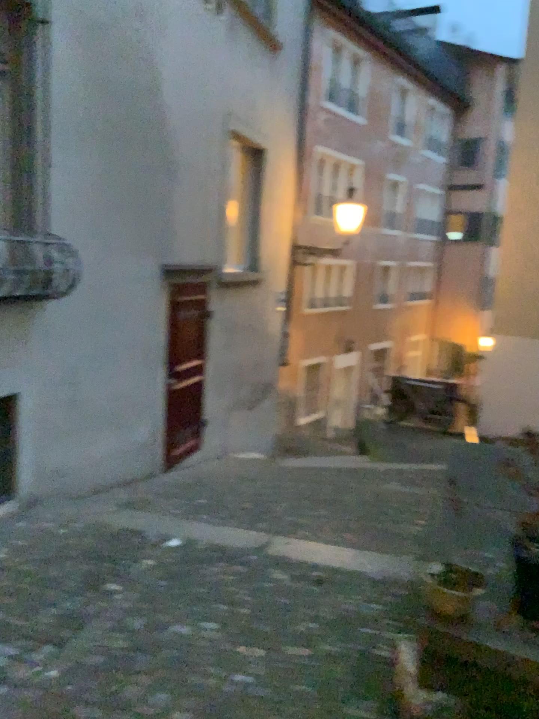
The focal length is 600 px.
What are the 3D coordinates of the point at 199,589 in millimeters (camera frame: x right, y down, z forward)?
(-349, 1204, 3043)

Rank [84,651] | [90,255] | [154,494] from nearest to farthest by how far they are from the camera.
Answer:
[84,651]
[90,255]
[154,494]

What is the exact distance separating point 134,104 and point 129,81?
16 centimetres

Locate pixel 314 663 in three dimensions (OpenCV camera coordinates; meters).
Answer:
(0.18, 1.23, 2.39)

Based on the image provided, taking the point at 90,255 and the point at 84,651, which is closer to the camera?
the point at 84,651

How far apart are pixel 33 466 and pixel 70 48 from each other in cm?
284

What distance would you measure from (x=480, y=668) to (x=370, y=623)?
3.04 ft

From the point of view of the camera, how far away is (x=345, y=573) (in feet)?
11.3

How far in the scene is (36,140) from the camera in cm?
391

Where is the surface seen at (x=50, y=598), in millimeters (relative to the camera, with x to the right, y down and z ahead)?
(-1005, 1138, 2777)

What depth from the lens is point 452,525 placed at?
2.50 m

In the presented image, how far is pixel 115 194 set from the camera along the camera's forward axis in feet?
14.7

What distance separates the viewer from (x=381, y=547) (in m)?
4.10

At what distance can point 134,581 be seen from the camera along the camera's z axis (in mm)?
3072

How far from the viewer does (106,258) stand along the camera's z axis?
14.9 ft

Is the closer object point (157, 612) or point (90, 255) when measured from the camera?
point (157, 612)

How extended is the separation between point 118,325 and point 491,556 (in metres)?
3.48

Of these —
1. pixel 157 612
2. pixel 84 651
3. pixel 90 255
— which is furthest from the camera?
pixel 90 255

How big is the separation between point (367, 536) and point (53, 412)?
2.46 m

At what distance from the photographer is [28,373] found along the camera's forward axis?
13.7 feet

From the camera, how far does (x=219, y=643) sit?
2.49 m

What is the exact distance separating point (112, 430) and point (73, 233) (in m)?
1.59
